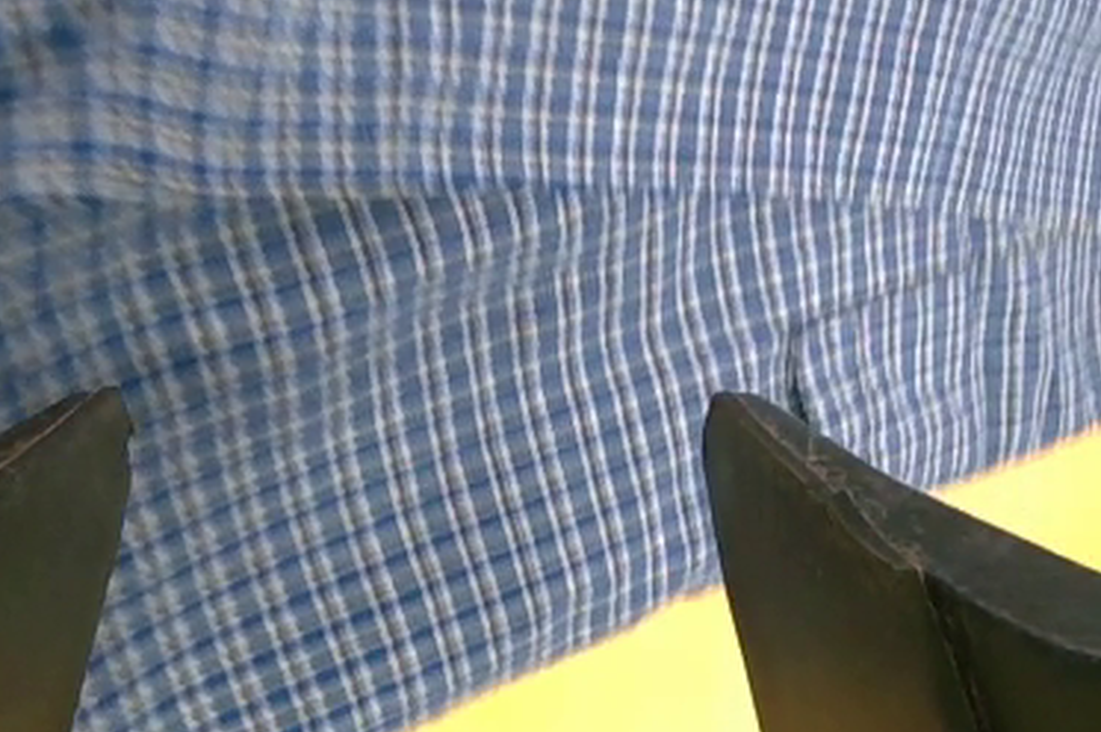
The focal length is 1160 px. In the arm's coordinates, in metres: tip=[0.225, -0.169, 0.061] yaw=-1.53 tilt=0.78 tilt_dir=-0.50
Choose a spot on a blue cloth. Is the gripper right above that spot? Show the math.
Blue cloth: pixel (429, 22)
Spot straight below the gripper: (285, 320)
Offset right in the picture ~ 0.025 m
Offset up in the picture ~ 0.048 m
Picture right, in the arm's axes = (cos(yaw), sin(yaw)) = (cos(-1.53), sin(-1.53)) = (0.041, -0.999)
Picture up, in the arm's axes = (-sin(yaw), cos(yaw)) = (0.999, 0.041)
Move = offset right * picture right + offset up * picture up = 0.025 * (0.041, -0.999) + 0.048 * (0.999, 0.041) = (0.049, -0.023) m
Goal = tip + move = (0.225, -0.169) + (0.049, -0.023) = (0.274, -0.192) m
Length of the move = sqrt(0.049**2 + (-0.023)**2) = 0.054 m
Lined up (within 0.02 m)? 0.054 >= 0.02, so no
